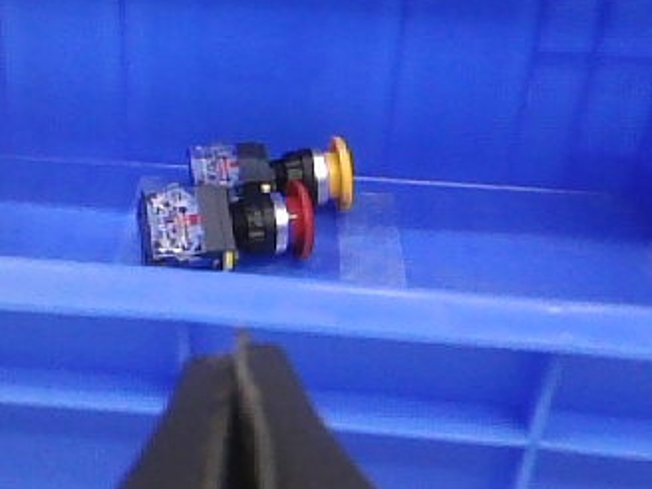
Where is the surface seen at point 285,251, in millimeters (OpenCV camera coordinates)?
(-19, 3, 468)

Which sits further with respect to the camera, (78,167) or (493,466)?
(78,167)

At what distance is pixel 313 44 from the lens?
48.0 centimetres

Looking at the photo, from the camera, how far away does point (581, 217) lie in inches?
20.23

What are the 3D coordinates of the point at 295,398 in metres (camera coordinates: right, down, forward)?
(-0.003, 0.015, 0.101)

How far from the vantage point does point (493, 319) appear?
18.8cm

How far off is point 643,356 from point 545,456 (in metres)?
0.032

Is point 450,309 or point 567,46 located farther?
point 567,46

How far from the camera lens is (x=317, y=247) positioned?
479 mm

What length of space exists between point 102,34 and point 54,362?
314 millimetres

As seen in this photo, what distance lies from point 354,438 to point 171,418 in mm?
110

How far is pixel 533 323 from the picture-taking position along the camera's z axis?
18.8 centimetres

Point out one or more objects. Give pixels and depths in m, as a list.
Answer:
- box (183, 301): 0.183 m

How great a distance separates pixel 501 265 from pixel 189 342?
31.2 cm

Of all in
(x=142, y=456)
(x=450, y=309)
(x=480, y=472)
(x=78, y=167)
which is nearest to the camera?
(x=142, y=456)

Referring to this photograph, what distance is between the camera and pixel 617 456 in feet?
0.676

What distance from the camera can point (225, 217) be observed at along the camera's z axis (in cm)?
43.8

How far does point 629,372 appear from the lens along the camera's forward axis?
19.5 cm
